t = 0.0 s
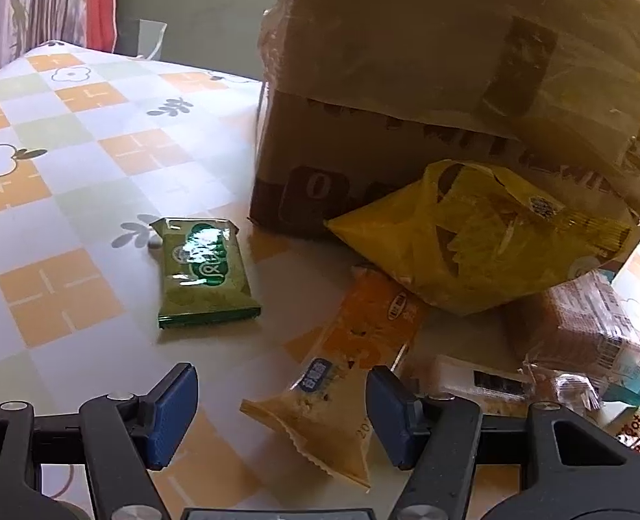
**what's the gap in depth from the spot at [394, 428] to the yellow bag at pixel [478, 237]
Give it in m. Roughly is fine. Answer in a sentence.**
The depth gap between the spot at [394, 428] and the farther yellow bag at pixel [478, 237] is 0.09 metres.

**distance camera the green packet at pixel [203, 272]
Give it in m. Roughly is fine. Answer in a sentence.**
The range from the camera to the green packet at pixel [203, 272] is 0.24 metres.

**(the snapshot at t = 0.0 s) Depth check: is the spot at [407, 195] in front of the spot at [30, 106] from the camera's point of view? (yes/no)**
yes

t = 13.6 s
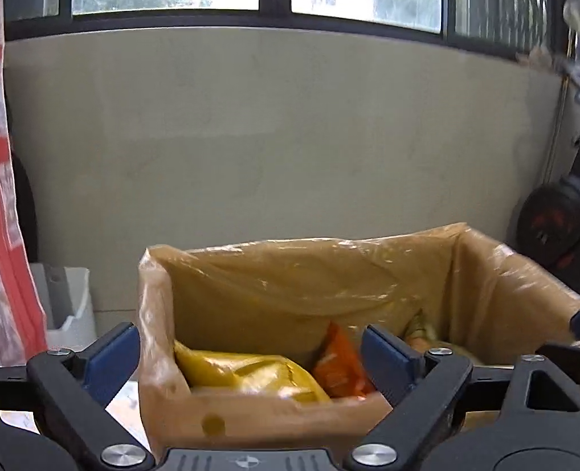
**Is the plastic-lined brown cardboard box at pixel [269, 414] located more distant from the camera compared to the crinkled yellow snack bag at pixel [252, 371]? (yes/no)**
no

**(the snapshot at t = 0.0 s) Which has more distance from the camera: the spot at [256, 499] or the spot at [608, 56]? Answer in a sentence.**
Of the spot at [608, 56] and the spot at [256, 499], the one farther from the camera is the spot at [608, 56].

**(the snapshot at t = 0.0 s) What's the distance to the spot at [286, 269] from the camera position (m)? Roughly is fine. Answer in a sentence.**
The spot at [286, 269] has a depth from the camera of 0.28 metres.

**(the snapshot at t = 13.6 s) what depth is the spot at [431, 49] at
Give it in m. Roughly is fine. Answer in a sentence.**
The spot at [431, 49] appears at a camera distance of 1.43 metres.

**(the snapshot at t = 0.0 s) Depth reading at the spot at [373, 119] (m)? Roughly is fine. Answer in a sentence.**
From the lens, the spot at [373, 119] is about 0.25 metres away.

